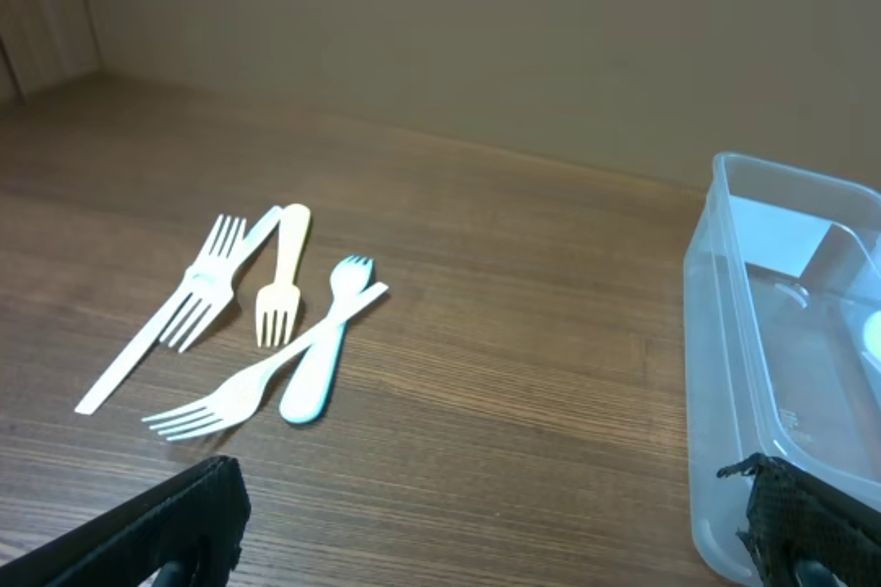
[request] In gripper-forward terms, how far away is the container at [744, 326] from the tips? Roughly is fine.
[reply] 6 inches
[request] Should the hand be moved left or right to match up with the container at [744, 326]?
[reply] right
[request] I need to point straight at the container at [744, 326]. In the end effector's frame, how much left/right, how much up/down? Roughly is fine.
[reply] 5 inches to the right / 2 inches down
